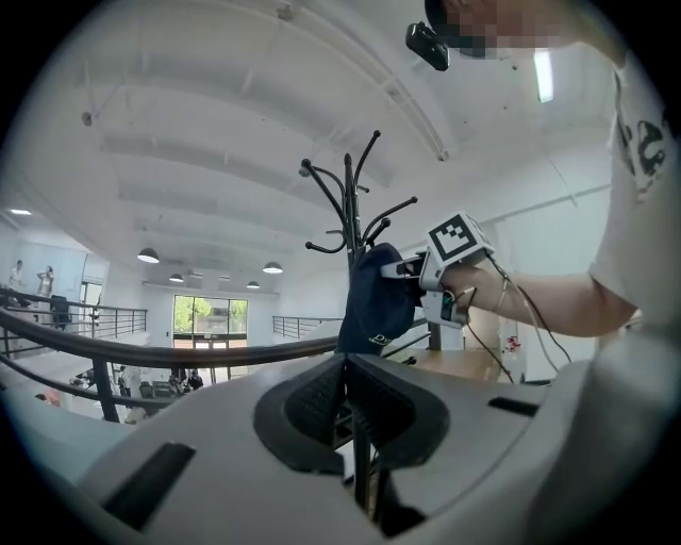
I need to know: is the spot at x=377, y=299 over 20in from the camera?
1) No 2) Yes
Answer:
1
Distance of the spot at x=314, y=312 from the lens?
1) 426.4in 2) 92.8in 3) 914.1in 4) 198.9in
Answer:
4
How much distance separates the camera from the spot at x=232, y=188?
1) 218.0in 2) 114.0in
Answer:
2
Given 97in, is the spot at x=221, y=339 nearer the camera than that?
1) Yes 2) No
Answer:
2
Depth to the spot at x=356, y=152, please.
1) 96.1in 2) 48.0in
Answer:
1
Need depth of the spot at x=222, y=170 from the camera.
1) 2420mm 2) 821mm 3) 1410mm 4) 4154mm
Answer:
1
